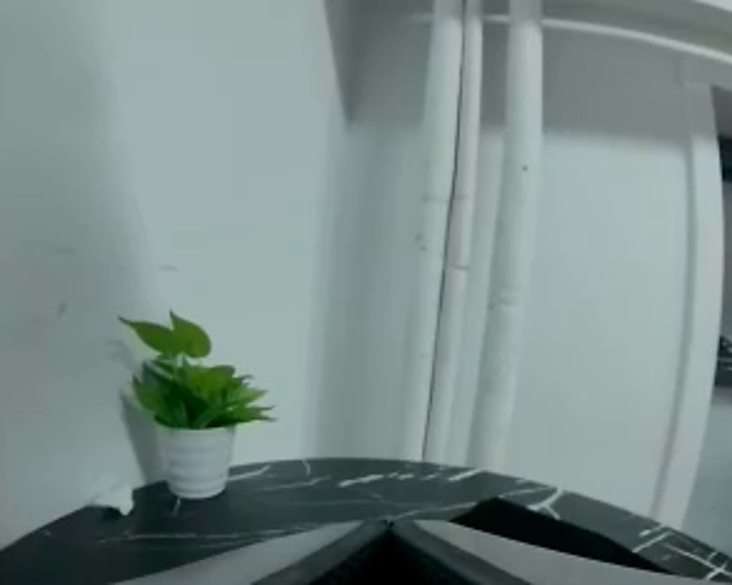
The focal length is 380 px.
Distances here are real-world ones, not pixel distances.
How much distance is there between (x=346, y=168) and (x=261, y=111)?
1.466ft

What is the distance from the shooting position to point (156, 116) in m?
0.435

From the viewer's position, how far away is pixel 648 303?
884 mm

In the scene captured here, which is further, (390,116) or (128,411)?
(390,116)

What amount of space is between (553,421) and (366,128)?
3.246 feet

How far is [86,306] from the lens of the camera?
14.28 inches

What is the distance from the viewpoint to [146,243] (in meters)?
0.445

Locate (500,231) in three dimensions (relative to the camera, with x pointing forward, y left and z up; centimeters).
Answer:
(80.4, -29.4, 13.8)

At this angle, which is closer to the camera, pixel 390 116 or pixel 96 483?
pixel 96 483

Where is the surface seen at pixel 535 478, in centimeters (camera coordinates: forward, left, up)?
(90.6, -47.0, -50.7)

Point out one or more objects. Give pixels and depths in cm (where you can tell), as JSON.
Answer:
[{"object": "small potted plant", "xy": [191, 411], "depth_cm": 41.6}, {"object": "table", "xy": [46, 561]}]

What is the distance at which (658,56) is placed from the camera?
36.20 inches

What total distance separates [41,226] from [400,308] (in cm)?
82.7

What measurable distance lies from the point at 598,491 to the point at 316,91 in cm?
131.2

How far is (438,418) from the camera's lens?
0.794 meters

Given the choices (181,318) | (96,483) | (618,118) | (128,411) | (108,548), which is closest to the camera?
(108,548)

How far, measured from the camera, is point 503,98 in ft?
3.077

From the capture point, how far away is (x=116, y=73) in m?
0.365
